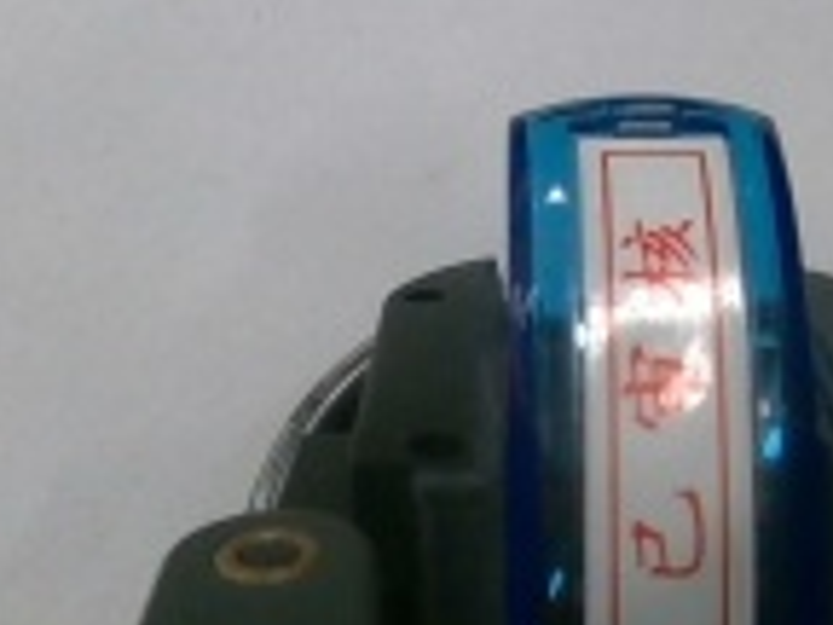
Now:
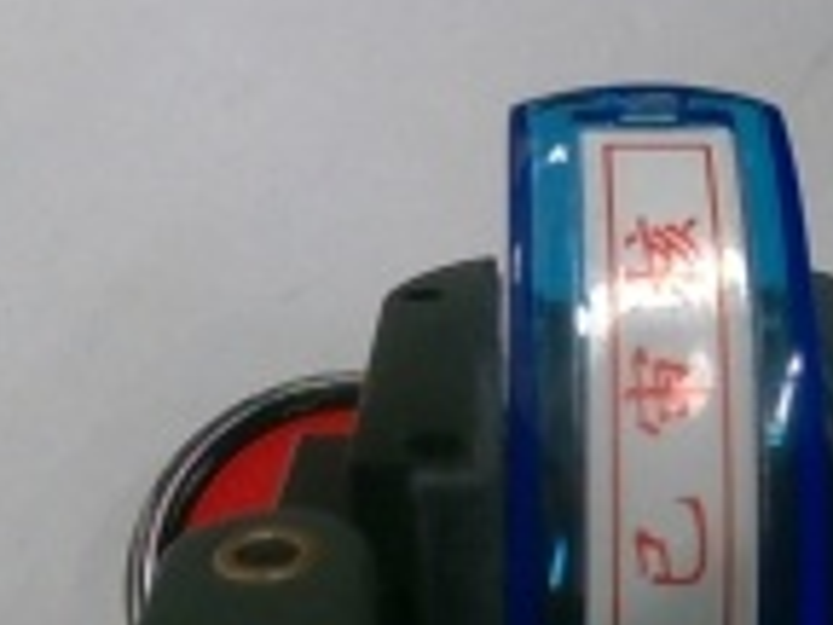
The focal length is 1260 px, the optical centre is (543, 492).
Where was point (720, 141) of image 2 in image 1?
moved
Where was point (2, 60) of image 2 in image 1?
out of view
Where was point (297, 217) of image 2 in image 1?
[432, 67]
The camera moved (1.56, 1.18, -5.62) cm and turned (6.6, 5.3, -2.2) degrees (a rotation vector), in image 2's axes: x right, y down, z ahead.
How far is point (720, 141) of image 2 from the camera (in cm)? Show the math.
Same point in image 1: it moved, so can't triangulate
Depth ≈ 9.6 cm
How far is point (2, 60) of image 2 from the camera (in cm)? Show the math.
Same point in image 1: out of view, so can't triangulate
Depth ≈ 22.9 cm
